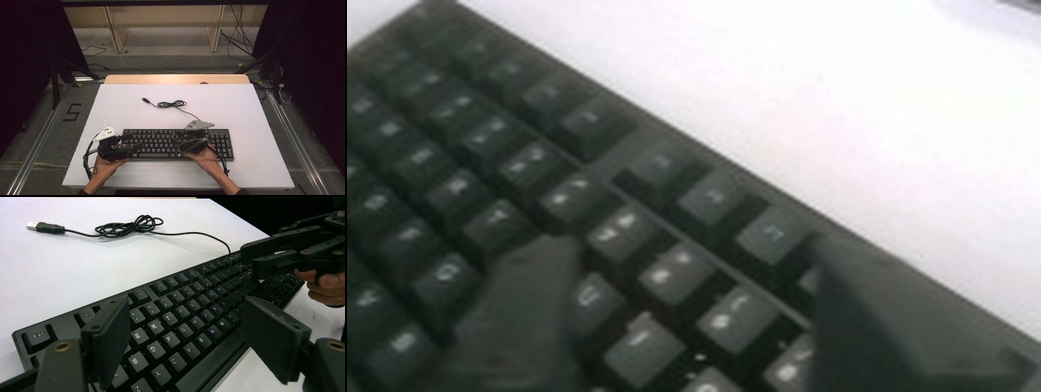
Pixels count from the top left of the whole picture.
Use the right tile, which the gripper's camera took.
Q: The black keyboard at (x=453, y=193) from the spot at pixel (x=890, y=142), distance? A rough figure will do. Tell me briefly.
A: Straight line: 12 centimetres.
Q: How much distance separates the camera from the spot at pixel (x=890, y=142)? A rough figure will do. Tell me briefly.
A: Maybe 23 centimetres.
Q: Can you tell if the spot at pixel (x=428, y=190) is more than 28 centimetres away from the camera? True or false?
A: False
